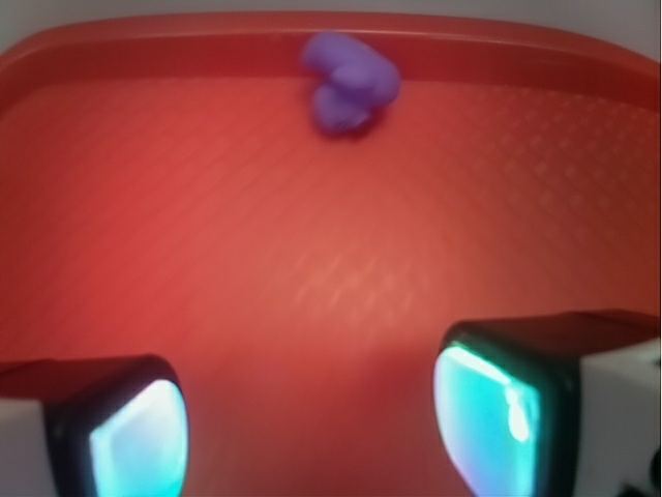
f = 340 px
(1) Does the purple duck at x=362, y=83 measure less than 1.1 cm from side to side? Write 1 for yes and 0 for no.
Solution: 0
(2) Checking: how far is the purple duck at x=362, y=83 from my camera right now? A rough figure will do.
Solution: Depth: 11 cm.
